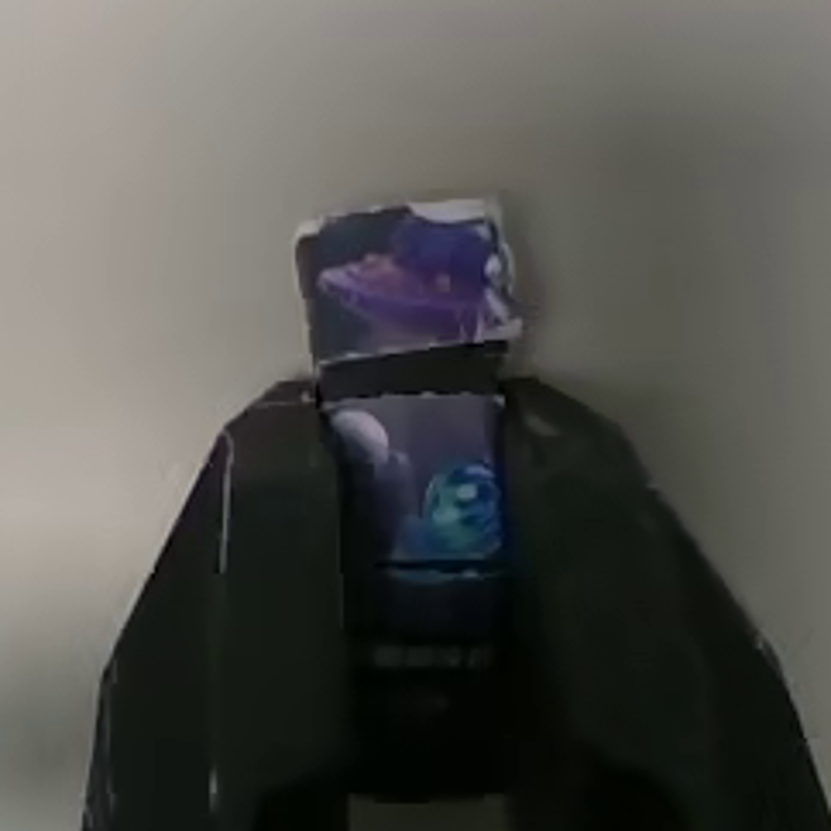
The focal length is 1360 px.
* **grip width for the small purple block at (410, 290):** 0.017 m
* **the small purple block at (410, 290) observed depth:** 0.107 m
